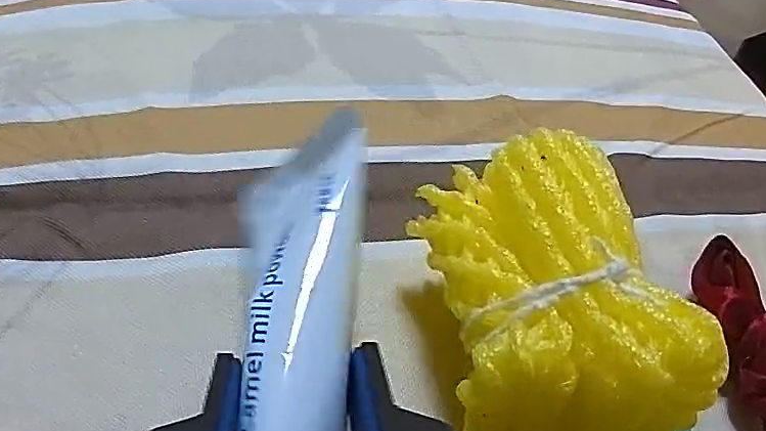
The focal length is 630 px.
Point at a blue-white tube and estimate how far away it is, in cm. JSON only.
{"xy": [306, 210], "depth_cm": 13.6}
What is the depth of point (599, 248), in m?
0.110
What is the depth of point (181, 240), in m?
0.163
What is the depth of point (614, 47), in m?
0.257
